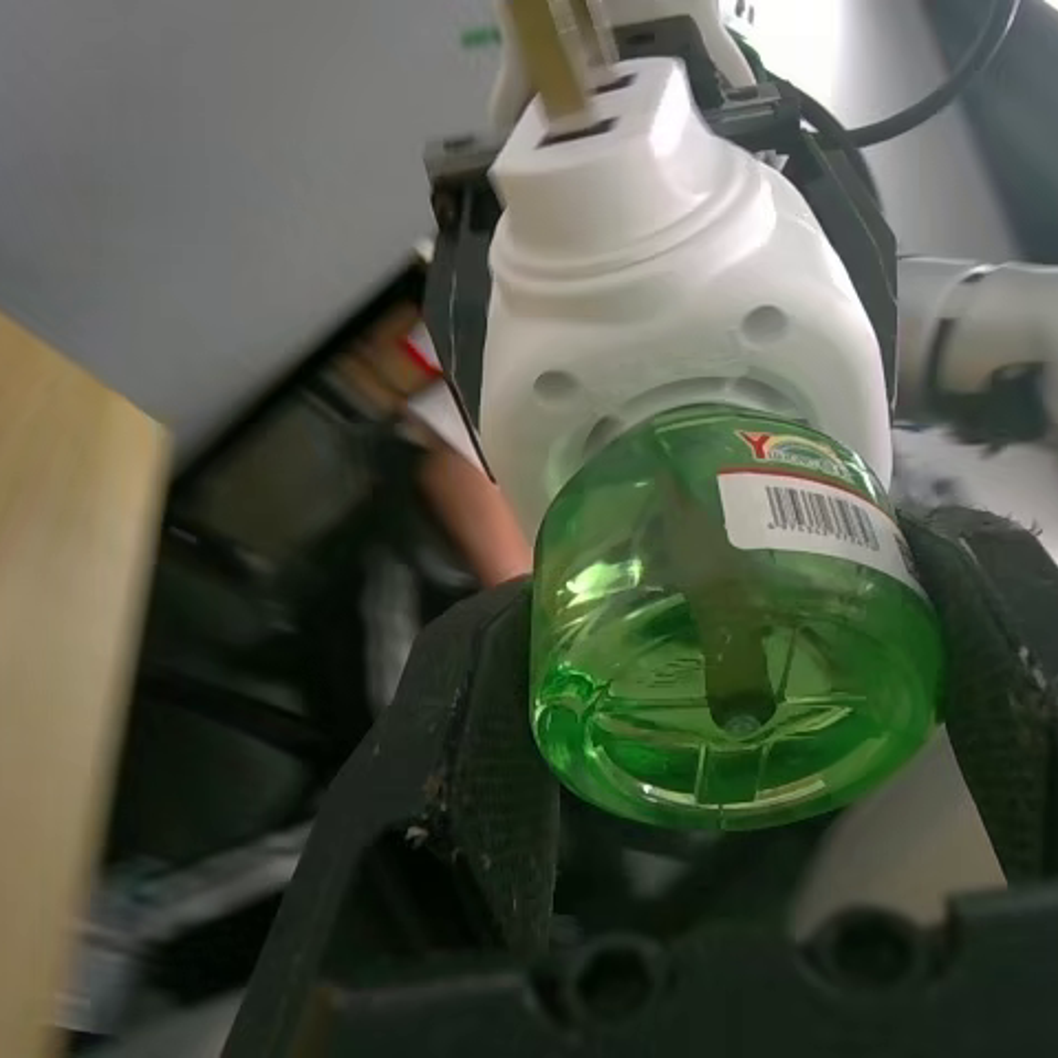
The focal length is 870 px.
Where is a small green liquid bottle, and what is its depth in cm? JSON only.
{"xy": [739, 649], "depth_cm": 8.2}
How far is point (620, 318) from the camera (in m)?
0.10
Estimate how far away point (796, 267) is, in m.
0.10
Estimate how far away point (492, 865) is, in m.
0.07
